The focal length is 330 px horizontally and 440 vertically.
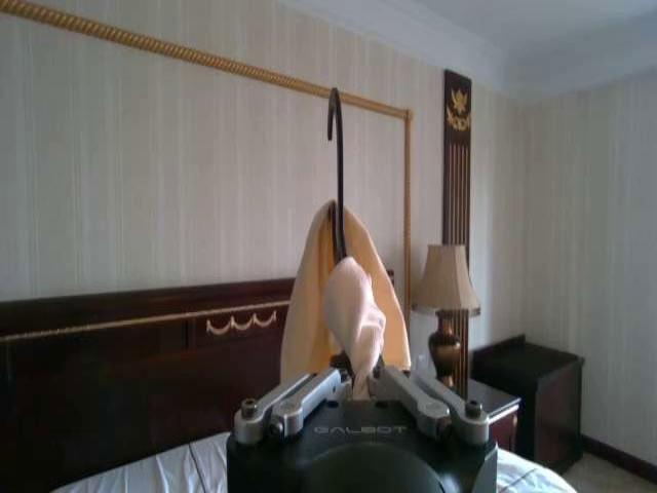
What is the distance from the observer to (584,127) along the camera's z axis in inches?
108.64

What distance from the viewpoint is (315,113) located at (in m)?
1.88

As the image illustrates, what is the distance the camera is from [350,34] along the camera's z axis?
2.00 meters

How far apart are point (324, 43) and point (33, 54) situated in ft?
4.28

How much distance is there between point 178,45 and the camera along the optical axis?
58.06 inches

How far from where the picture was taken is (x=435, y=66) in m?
2.42

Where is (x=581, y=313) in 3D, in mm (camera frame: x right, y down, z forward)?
(2077, 387, 2773)

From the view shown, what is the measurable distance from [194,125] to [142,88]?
0.23m

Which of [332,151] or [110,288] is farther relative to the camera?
[332,151]

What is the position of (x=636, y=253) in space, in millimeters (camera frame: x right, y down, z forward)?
(2292, 7, 2508)

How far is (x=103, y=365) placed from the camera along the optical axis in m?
1.31

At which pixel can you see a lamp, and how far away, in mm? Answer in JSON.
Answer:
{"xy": [447, 298], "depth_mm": 2028}

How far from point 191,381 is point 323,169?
1.07m

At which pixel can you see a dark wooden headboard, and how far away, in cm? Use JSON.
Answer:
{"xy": [123, 340], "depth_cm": 134.5}

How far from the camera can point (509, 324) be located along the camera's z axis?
3.04m

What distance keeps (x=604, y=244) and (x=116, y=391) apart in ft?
11.00

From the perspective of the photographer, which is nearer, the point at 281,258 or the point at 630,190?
the point at 281,258

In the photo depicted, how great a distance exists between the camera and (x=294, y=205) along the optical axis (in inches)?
71.55

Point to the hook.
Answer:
(340,156)

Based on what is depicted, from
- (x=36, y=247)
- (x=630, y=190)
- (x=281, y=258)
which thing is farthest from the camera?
(x=630, y=190)
